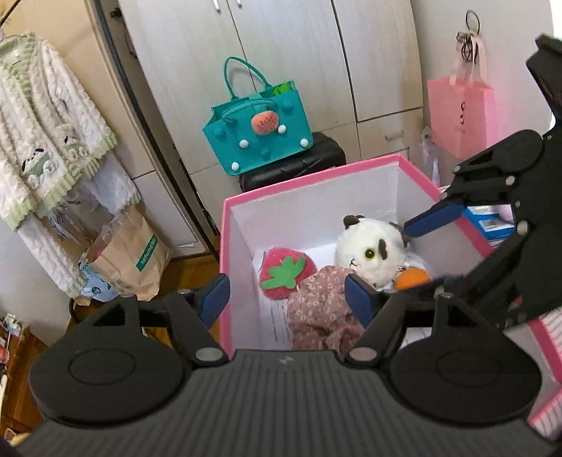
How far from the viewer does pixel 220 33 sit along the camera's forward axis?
2.292 ft

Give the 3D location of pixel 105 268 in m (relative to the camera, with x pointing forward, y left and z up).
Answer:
(0.852, 0.709, -0.204)

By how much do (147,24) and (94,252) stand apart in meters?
0.908

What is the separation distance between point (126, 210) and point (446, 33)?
146.9 centimetres

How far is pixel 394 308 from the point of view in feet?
0.284

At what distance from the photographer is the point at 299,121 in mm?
753

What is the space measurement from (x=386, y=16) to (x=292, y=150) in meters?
0.666

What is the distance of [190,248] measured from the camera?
1.351m

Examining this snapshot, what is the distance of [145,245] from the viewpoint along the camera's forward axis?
1.005 m

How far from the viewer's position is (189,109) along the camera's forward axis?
0.836 meters

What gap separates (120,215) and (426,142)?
1.339 meters

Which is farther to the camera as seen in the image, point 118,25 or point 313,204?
point 118,25

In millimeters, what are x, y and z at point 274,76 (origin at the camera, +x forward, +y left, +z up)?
(825, 35, 488)

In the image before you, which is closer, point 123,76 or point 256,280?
point 256,280

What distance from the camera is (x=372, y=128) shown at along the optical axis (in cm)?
101.5

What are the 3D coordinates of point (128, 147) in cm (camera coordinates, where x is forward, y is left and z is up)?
(96.5, 67.5, 30.0)

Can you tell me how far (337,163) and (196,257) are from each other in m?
0.912

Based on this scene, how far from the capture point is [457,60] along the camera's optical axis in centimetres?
59.9

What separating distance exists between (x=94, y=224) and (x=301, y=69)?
49.11 inches

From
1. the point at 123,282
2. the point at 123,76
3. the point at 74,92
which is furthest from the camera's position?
the point at 123,282

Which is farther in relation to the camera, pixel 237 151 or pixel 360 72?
pixel 360 72

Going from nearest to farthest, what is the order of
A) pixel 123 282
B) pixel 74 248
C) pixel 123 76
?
1. pixel 123 76
2. pixel 123 282
3. pixel 74 248

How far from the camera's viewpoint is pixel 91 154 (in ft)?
2.517
